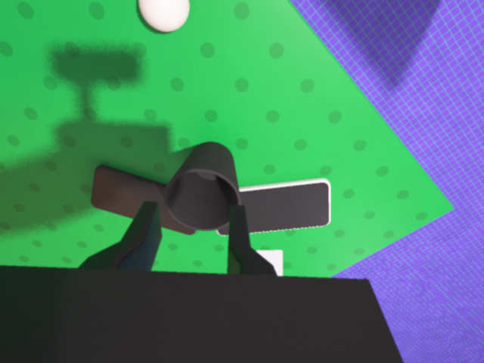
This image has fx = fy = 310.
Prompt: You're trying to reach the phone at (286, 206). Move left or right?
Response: Right.

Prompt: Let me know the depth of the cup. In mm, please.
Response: I'd say 374 millimeters.

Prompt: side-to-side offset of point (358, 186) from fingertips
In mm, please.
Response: Estimate: 167 millimeters to the right.

